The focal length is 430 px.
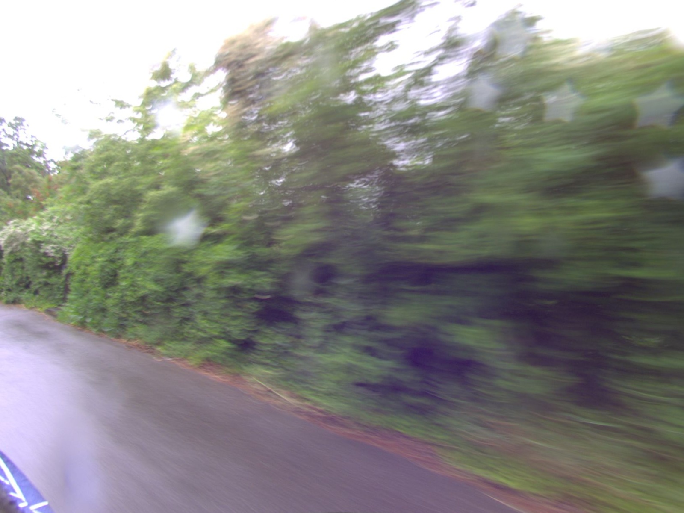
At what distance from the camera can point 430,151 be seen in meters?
2.80

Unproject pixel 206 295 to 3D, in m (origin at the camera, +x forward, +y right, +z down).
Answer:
(6.28, -1.99, 0.56)

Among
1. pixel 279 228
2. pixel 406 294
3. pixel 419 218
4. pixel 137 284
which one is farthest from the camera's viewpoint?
pixel 137 284

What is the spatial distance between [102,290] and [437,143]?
27.5 ft

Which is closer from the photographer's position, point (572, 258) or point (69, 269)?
point (572, 258)

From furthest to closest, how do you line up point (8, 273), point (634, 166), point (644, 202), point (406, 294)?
point (8, 273), point (406, 294), point (634, 166), point (644, 202)

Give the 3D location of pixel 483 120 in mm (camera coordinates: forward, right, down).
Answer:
(2540, 846, -790)

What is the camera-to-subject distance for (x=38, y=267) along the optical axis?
13334mm

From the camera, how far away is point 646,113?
2.31 meters

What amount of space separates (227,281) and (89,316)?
511cm

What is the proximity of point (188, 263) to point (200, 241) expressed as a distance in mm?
705

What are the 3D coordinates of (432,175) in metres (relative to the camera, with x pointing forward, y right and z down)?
(3.18, 0.68, -0.59)

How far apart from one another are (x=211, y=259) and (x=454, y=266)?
3575 mm

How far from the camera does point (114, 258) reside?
8531mm

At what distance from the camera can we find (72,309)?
10.5 m

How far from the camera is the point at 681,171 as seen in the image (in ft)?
9.39

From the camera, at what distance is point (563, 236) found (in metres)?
2.26

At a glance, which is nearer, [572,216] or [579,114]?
[572,216]

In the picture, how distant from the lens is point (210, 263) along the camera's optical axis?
6011mm

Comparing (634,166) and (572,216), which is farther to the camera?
(634,166)

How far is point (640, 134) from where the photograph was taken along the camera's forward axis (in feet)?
8.49

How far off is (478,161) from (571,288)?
44.0 inches

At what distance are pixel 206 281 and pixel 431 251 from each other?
3.86 meters
